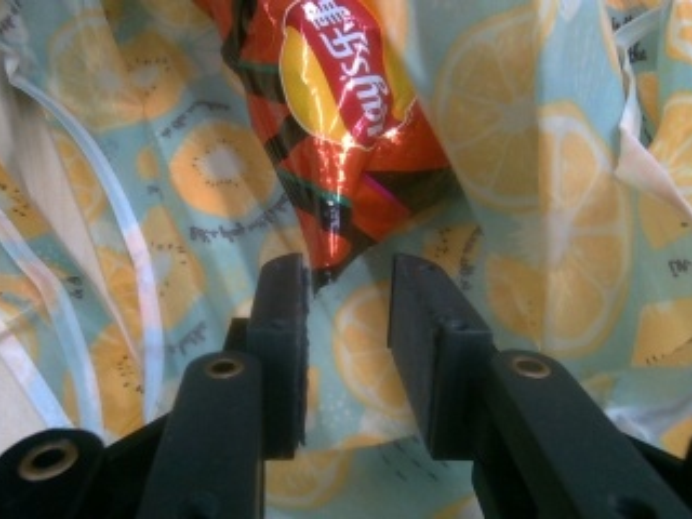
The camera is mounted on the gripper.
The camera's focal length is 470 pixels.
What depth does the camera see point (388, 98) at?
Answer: around 144 mm
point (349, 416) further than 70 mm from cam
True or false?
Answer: true
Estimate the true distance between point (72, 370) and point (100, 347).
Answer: around 12 mm
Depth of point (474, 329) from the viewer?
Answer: around 77 mm
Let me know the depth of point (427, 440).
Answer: around 84 mm
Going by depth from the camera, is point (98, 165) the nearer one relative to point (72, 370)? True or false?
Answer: false
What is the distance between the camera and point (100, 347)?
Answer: around 162 mm
